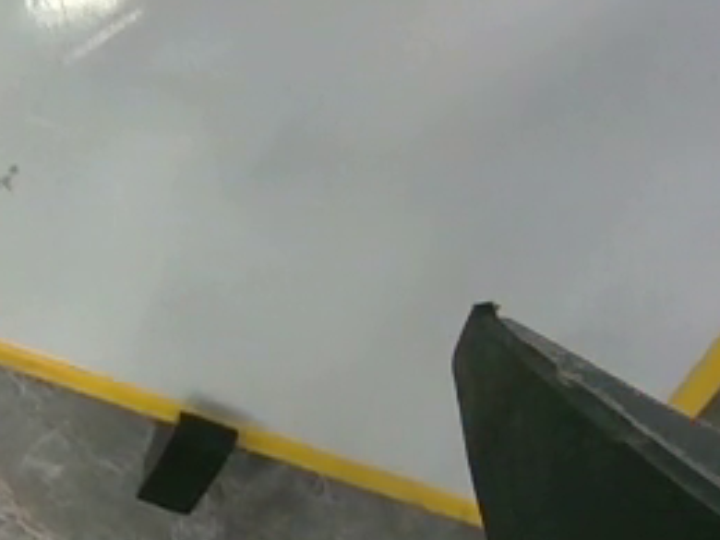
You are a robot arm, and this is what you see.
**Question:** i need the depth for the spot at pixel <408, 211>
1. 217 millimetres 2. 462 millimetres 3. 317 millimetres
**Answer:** 1

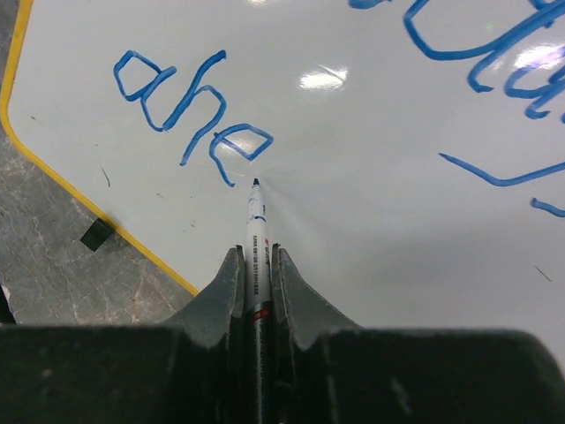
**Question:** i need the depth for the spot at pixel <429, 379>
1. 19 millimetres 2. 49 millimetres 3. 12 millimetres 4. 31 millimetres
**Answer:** 4

